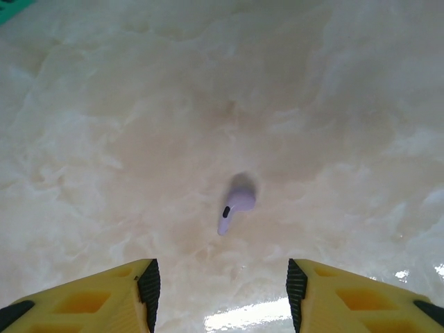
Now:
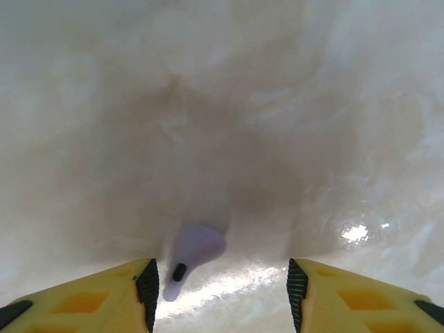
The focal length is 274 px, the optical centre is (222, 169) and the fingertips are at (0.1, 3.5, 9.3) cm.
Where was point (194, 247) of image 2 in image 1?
[236, 202]
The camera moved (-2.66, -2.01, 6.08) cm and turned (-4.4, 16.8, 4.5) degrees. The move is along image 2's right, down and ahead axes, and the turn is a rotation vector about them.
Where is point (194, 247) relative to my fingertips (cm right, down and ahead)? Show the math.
Match in image 1: (236, 202)
Lens distortion: small
Without the rotation = (236, 202) rotated by (4.4, -16.8, -4.5) degrees = (156, 183)
Shift in y = 183 − 247 = -64 px
Pixels from centre = 183 − 169 = 14 px
Depth = (focal length × move down − pixels from centre × move ahead) ÷ shift = (274 × (-2.01) − 14 × 6.08) ÷ (-64) = (-550.74 − 85.12) ÷ (-64) = -635.86 ÷ (-64) = 9.9 cm
Right of the camera = (x − centre x) × depth ÷ focal length = (194 − 222) × 9.9 ÷ 274 = -1.0 cm
Down from the camera = (y − centre y) × depth ÷ focal length = (247 − 169) × 9.9 ÷ 274 = 2.8 cm
From the fingertips = (right, down, depth) − fingertips = (-1.0, 2.8, 9.9) − (0.1, 3.5, 9.3) = (-1.1, -0.7, 0.6) cm
Between the fingers? maybe
